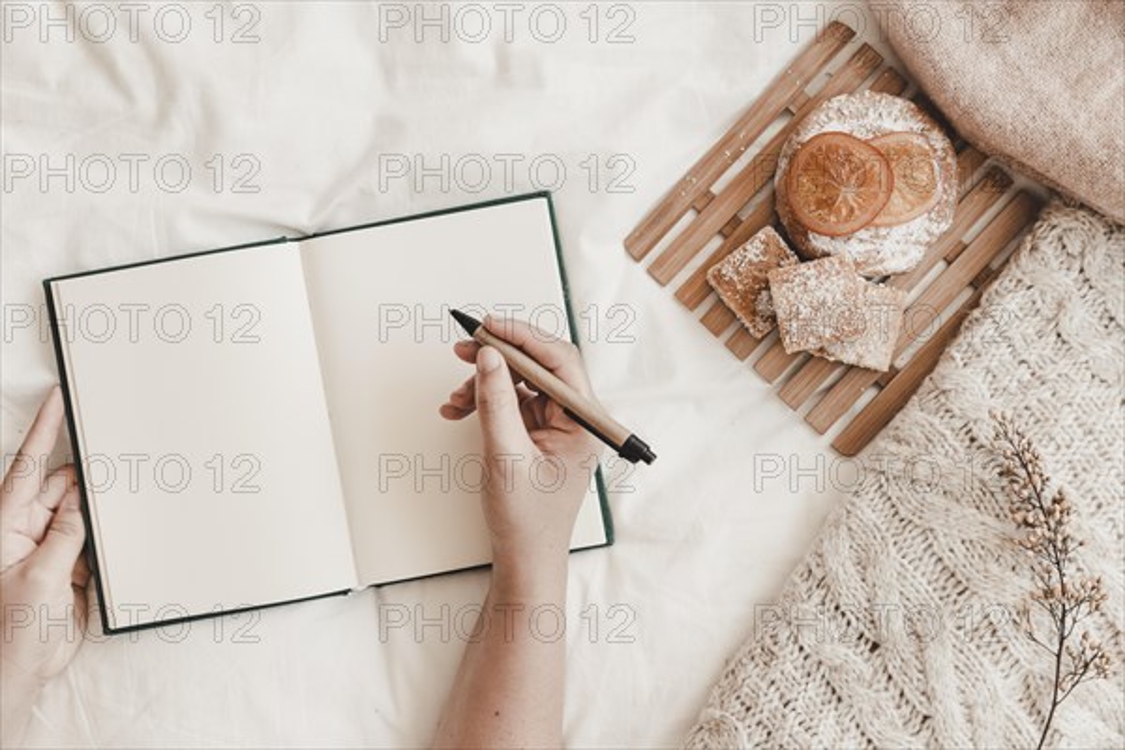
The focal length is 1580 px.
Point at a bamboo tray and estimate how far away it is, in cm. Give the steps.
Pixel: (756, 210)
Edge pixels: (711, 147), (944, 345)
Size in the image = √((944 - 711)² + (345 - 147)²) = 306 px
Actual size ≈ 18.1 cm
Distance from the camera = focal length × actual size / size in the image = 1580 × 18.1 / 306 = 93.5 cm
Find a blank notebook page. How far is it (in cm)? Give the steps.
Pixel: (422, 372)
Edge pixels: (400, 578), (445, 214)
Size in the image = √((445 - 400)² + (578 - 214)²) = 367 px
Actual size ≈ 21.4 cm
Distance from the camera = focal length × actual size / size in the image = 1580 × 21.4 / 367 = 92.1 cm
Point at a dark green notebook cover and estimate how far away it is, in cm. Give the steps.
Pixel: (269, 242)
Edge pixels: (77, 467), (567, 293)
Size in the image = √((567 - 77)² + (467 - 293)²) = 520 px
Actual size ≈ 30.3 cm
Distance from the camera = focal length × actual size / size in the image = 1580 × 30.3 / 520 = 92.1 cm
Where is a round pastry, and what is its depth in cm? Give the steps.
Pixel: (867, 182)
Edge pixels: (775, 182), (957, 182)
Size in the image = 957 - 775 = 182 px
Actual size ≈ 10.4 cm
Distance from the camera = focal length × actual size / size in the image = 1580 × 10.4 / 182 = 90.3 cm
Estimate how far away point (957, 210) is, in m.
0.931
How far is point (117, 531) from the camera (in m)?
0.918
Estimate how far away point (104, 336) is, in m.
0.918
